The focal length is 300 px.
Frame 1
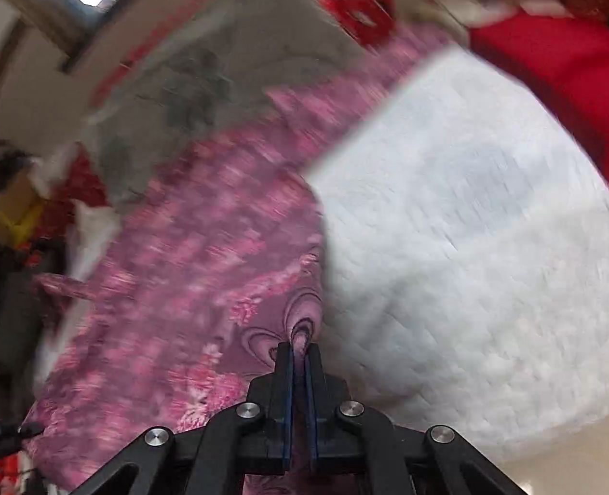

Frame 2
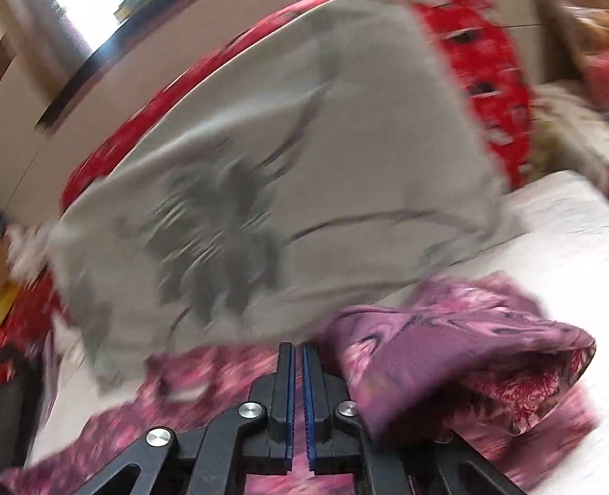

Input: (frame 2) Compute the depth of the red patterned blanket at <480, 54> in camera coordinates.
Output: The estimated depth of the red patterned blanket at <480, 54> from the camera is 0.245 meters.
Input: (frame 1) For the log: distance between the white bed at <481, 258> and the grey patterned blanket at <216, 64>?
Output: Going straight from the white bed at <481, 258> to the grey patterned blanket at <216, 64> covers 0.517 meters.
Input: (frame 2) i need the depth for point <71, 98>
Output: The range from the camera to point <71, 98> is 0.451 meters.
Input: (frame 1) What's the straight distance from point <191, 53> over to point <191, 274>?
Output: The 3D distance between point <191, 53> and point <191, 274> comes to 0.422 meters.
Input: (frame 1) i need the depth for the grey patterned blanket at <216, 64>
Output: In camera coordinates, the grey patterned blanket at <216, 64> has a depth of 0.451 meters.
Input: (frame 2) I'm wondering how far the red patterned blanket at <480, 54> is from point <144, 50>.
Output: The distance from point <144, 50> to the red patterned blanket at <480, 54> is 0.571 meters.
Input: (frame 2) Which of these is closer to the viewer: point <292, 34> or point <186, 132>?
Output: Measured from the camera, the closer of point <292, 34> and point <186, 132> is point <292, 34>.
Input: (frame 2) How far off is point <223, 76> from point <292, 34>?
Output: Point <292, 34> and point <223, 76> are 0.075 meters apart.
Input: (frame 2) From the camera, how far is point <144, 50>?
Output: The camera sees point <144, 50> at a depth of 0.427 meters.
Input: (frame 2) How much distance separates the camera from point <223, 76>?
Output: Looking through the camera, point <223, 76> is about 0.236 meters away.
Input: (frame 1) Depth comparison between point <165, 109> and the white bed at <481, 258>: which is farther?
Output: For point <165, 109> versus the white bed at <481, 258>, the deeper object is point <165, 109>.
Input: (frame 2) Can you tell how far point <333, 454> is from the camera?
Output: Point <333, 454> has a depth from the camera of 0.058 meters.
